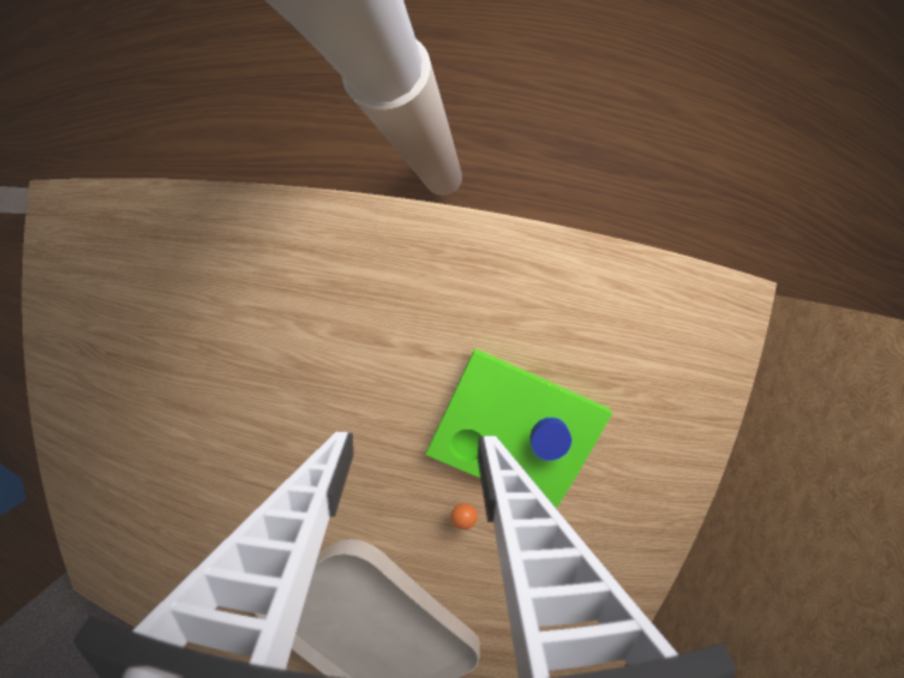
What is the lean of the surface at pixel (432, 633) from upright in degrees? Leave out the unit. 90
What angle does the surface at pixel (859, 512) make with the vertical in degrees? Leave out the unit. 0
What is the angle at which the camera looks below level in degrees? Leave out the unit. 79
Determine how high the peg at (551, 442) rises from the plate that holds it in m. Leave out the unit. 0.017
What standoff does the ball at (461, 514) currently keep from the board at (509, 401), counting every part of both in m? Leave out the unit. 0.038
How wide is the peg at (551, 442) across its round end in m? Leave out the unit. 0.041
